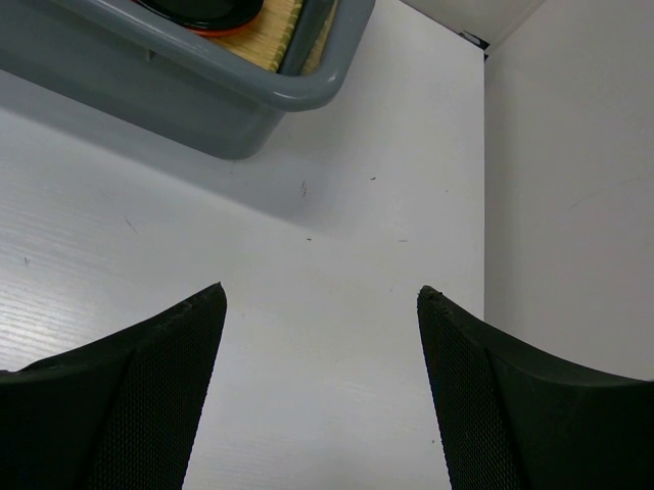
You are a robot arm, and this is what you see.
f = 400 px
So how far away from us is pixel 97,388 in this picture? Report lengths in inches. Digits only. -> 2.8
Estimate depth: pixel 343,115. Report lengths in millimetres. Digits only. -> 454
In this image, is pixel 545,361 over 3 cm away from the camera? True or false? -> True
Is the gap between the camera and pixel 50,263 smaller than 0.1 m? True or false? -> False
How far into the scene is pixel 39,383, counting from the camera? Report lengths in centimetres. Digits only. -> 5.9
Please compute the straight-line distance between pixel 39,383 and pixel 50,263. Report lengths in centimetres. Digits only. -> 27.9
